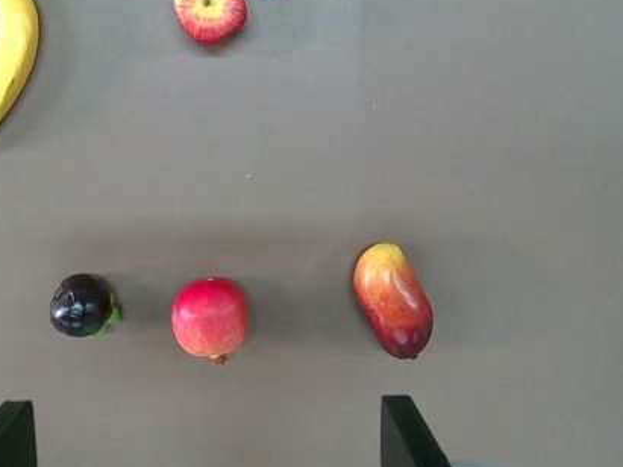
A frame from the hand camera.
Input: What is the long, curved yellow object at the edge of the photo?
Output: It looks like a banana.
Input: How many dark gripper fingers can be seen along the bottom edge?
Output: Two
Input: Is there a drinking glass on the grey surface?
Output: No, there is no drinking glass in view.
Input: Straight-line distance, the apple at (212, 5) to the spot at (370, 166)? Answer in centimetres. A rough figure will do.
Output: 22 cm
